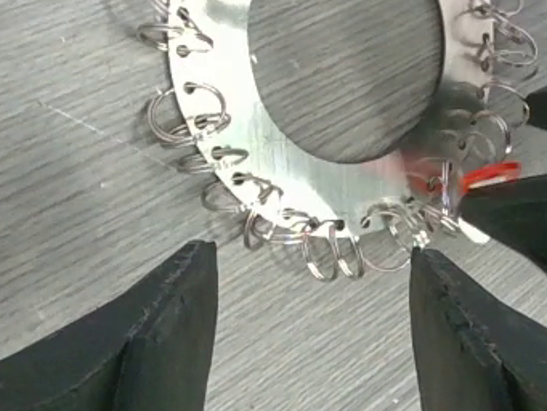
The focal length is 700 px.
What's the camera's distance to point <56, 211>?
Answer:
Approx. 20.5 cm
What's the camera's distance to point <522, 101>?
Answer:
Approx. 29.5 cm
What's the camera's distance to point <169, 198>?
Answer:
Approx. 22.1 cm
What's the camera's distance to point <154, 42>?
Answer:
Approx. 21.2 cm
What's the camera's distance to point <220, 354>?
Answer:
Approx. 23.8 cm
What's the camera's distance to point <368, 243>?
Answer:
Approx. 26.3 cm
